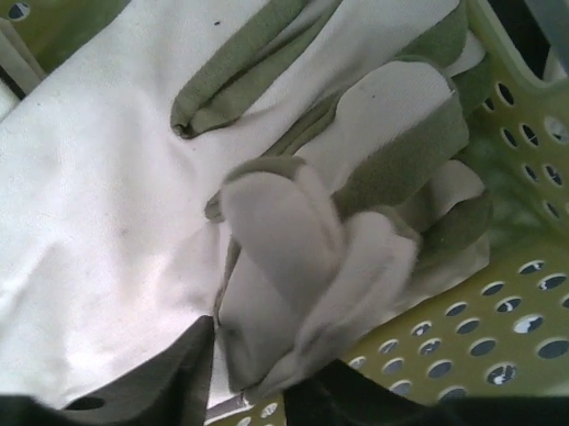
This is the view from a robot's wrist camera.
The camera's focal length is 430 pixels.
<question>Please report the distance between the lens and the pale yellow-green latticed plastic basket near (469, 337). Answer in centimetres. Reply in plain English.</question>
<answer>Maybe 12.8 centimeters.</answer>
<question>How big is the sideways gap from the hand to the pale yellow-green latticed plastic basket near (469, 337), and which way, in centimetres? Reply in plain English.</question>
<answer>6.7 centimeters right, roughly.</answer>
